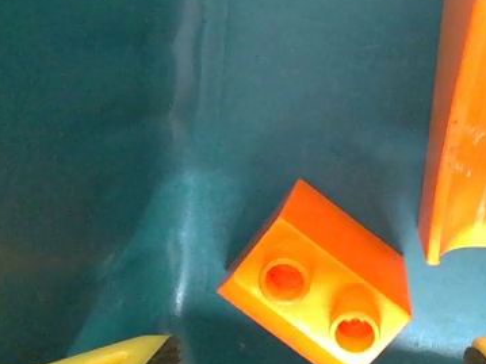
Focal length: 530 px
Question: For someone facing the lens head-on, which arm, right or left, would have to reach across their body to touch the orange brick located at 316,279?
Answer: right

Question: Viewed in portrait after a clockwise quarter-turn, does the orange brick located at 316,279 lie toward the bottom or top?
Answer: bottom

